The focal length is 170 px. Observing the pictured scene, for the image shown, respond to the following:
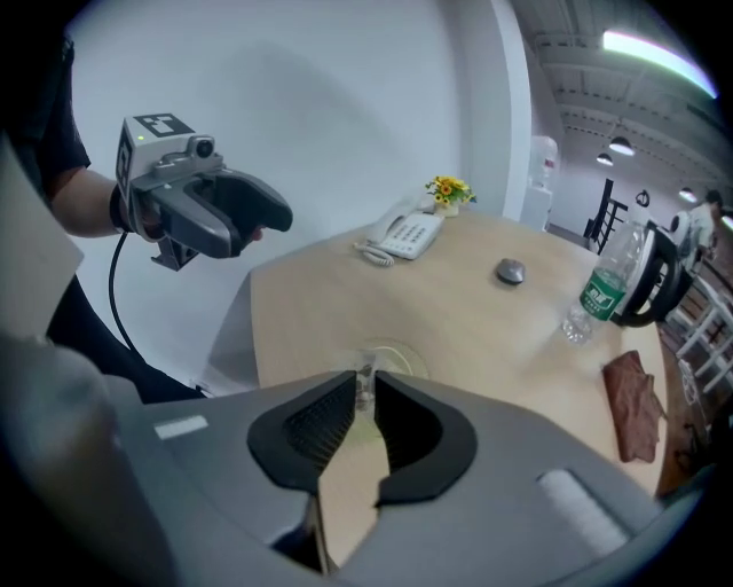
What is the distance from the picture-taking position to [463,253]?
0.42m

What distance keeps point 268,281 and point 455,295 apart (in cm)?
46.1

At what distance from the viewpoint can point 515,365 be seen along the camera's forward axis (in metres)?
0.18

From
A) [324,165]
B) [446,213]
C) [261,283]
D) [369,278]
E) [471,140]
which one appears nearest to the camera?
[369,278]

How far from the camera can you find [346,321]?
0.30m

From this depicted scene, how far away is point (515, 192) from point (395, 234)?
112.0cm

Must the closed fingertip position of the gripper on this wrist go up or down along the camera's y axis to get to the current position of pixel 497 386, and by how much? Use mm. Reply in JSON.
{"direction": "down", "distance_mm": 70}

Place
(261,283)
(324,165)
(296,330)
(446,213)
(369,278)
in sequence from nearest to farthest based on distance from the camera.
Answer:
1. (296,330)
2. (369,278)
3. (261,283)
4. (324,165)
5. (446,213)

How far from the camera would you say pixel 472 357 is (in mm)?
210

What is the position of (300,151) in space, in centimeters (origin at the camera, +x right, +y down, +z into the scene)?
(-21.6, -44.1, 45.0)

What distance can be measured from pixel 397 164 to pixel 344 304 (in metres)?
0.67

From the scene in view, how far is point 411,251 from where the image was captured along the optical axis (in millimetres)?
413

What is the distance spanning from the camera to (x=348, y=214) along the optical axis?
65.1 cm

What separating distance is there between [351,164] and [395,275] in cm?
47.7

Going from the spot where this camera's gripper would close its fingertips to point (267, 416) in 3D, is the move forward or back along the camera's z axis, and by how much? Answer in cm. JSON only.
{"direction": "back", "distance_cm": 6.0}

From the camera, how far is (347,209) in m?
0.64

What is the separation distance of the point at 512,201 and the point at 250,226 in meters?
1.41

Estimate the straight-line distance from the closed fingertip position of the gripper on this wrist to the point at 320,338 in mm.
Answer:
182

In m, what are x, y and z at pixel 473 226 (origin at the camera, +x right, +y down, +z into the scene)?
(0.393, -0.233, 0.564)

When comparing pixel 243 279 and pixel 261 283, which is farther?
pixel 243 279

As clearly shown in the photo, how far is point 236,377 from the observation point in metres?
0.68

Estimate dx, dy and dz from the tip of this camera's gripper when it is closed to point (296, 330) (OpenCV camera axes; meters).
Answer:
(-0.121, 0.021, 0.184)

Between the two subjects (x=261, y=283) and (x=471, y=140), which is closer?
(x=261, y=283)

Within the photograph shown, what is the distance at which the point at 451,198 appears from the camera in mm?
592

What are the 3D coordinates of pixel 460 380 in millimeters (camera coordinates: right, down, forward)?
(118, 115, 189)

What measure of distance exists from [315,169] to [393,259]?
1.356 feet
